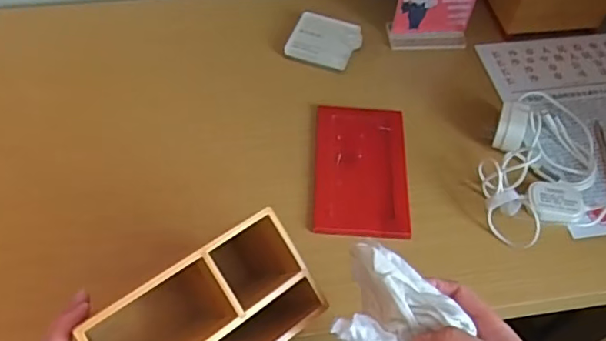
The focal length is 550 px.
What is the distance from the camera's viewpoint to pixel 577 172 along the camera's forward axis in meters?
0.609

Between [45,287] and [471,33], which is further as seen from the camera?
[471,33]

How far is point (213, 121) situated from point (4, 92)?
0.838 feet

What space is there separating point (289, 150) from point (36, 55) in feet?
1.206

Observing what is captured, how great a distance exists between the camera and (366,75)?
26.31 inches

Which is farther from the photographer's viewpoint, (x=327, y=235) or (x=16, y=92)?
(x=16, y=92)

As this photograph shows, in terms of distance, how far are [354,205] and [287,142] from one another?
4.50 inches

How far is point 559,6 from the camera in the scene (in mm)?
680

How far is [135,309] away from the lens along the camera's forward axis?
0.471 m

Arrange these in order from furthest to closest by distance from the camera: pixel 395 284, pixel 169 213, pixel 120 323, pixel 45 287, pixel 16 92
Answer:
pixel 16 92 > pixel 169 213 > pixel 45 287 > pixel 120 323 > pixel 395 284

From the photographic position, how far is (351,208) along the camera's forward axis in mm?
565

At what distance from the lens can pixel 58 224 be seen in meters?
0.585

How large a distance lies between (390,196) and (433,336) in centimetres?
24.2

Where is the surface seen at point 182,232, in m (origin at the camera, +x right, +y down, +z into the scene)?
(-0.129, 0.066, 0.589)

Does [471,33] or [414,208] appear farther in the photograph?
[471,33]

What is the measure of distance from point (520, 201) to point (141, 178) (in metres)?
0.406

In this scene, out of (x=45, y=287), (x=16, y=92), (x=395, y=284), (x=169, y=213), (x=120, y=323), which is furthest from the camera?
(x=16, y=92)

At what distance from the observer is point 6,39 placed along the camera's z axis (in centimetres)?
72.4

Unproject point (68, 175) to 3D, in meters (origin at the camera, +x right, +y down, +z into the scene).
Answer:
(-0.263, 0.006, 0.618)

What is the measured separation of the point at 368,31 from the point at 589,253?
0.366 metres

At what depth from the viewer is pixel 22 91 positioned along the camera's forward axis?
672mm

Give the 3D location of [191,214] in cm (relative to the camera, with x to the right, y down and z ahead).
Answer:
(-12.2, 4.8, 59.9)

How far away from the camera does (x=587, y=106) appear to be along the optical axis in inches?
26.20
